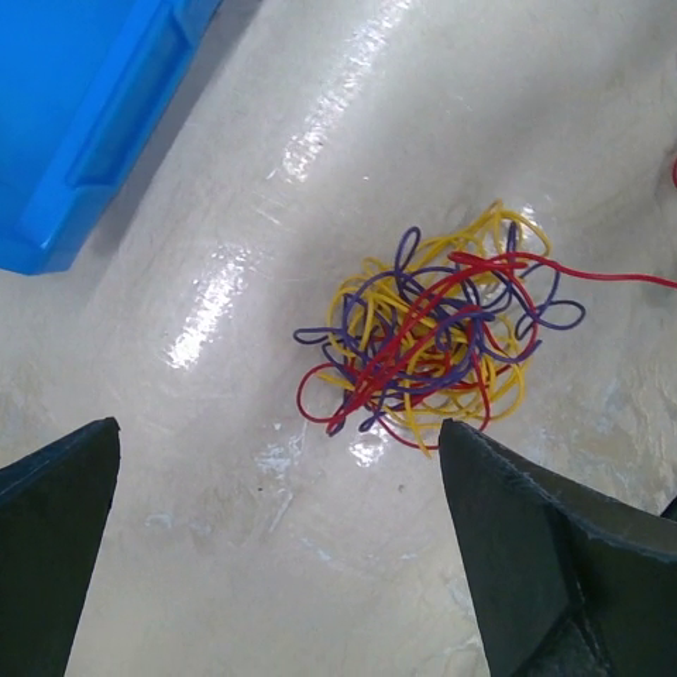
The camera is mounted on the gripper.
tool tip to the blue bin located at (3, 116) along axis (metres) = 0.17
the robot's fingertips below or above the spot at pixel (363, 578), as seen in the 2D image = above
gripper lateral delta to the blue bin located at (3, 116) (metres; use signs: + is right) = -0.13
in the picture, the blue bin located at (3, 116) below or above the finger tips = above
